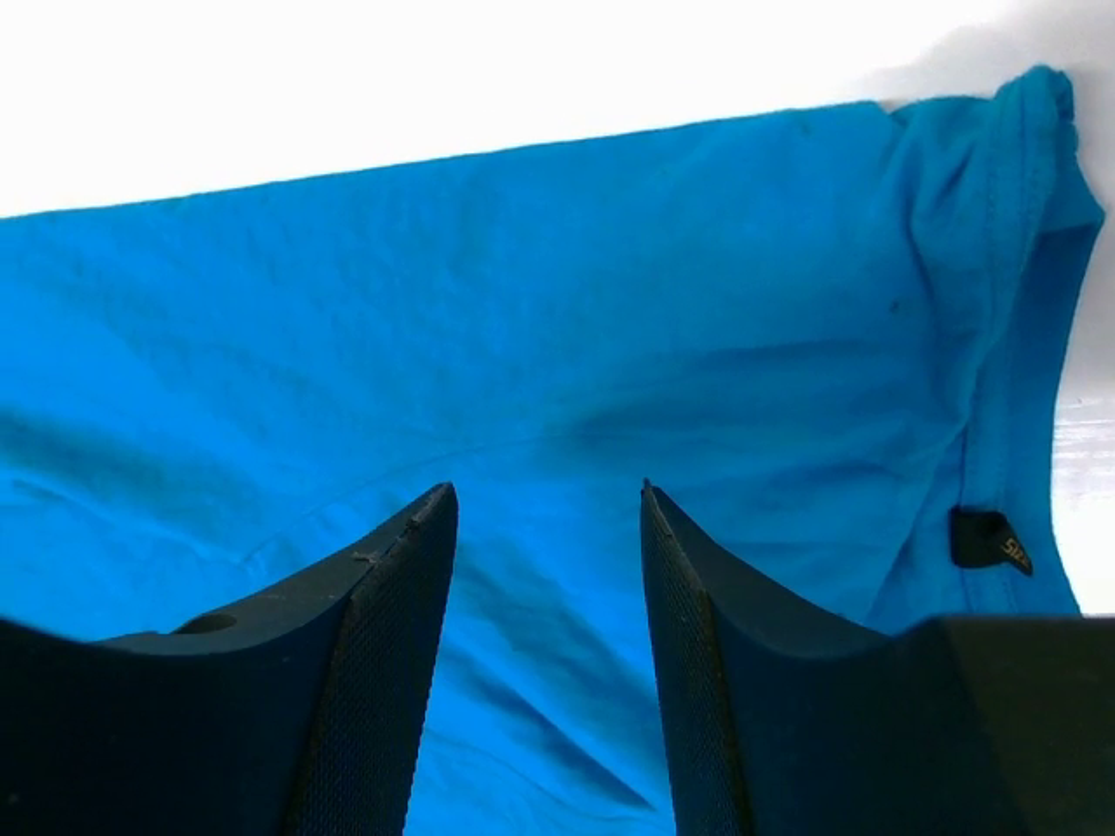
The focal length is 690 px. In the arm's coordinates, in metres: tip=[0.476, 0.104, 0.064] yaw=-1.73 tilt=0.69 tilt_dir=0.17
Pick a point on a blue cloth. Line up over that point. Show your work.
Blue cloth: pixel (542, 401)
Going straight down, the gripper lands at: (594, 448)
Offset right in the image ≈ -0.015 m
Offset up in the image ≈ 0.013 m
Image right, in the arm's axes = (cos(yaw), sin(yaw)) = (cos(-1.73), sin(-1.73)) = (-0.159, -0.987)
Image up, in the arm's axes = (-sin(yaw), cos(yaw)) = (0.987, -0.159)
Move = offset right · image right + offset up · image up = -0.015 · (-0.159, -0.987) + 0.013 · (0.987, -0.159) = (0.015, 0.013) m
Goal = tip + move = (0.476, 0.104) + (0.015, 0.013) = (0.491, 0.117) m
Distance to move = √(0.015² + 0.013²) = 0.01985 m
Already lined up (within 0.02 m)? 0.01985 < 0.02, so yes
